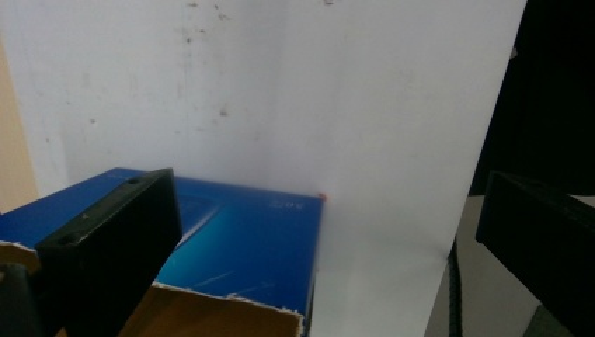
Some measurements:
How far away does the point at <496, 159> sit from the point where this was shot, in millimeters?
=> approx. 392 millimeters
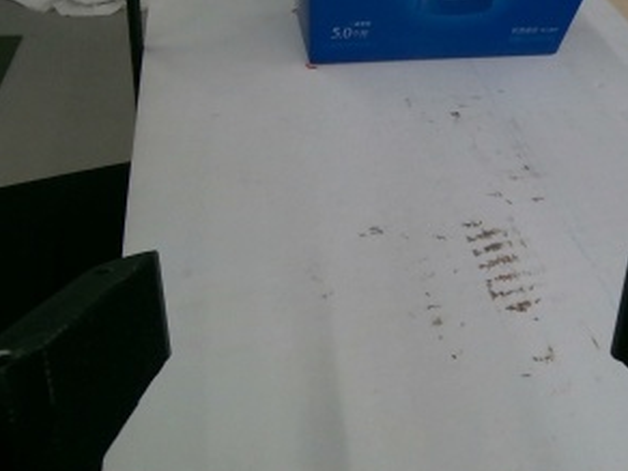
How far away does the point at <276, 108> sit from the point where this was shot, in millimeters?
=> approx. 389 millimeters
